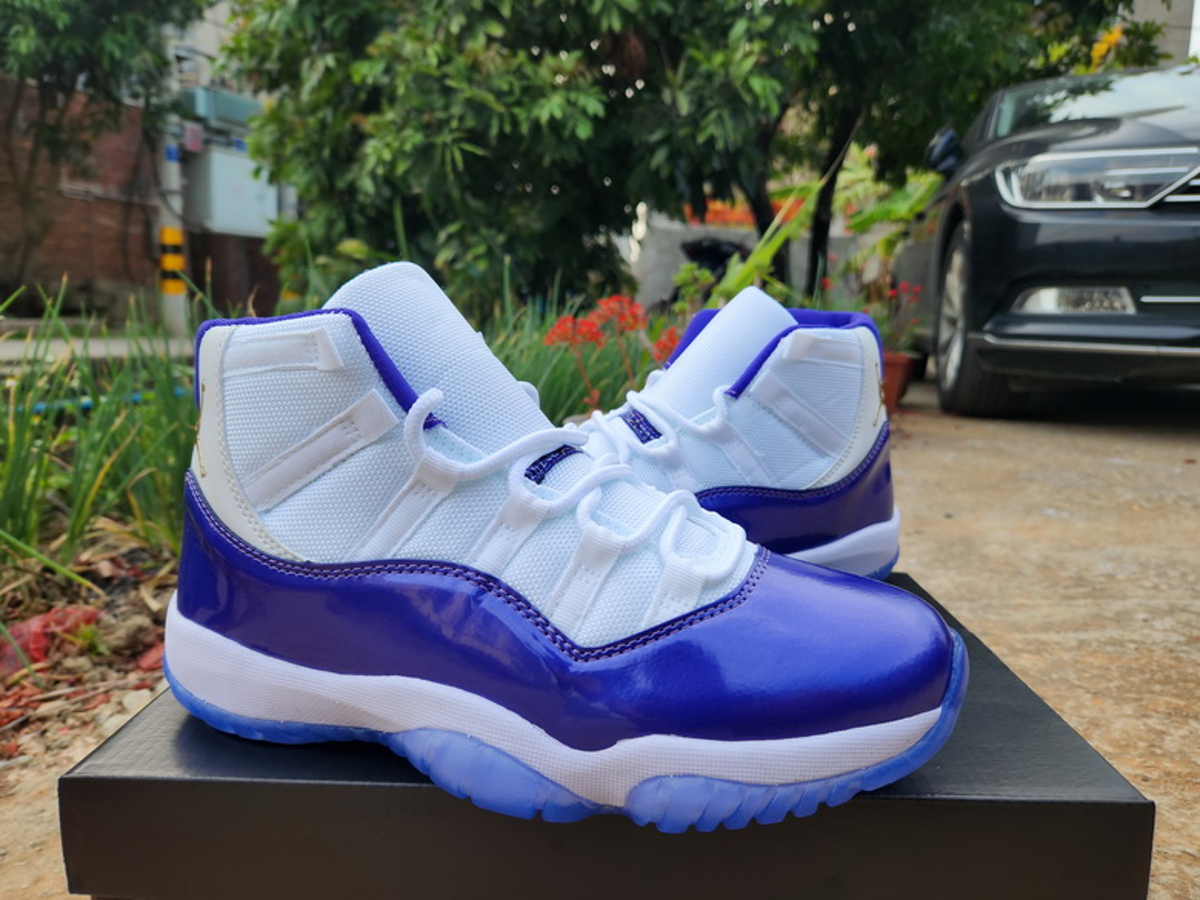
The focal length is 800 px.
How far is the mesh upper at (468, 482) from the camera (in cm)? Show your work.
Edge pixels: (226, 321), (620, 641)
Actual span: about 18.0 cm
Span in pixels = sqrt((620 - 226)^2 + (641 - 321)^2) = 508 px
Depth = focal length * actual span / span in pixels = 800 * 18.0 / 508 = 28.3 cm
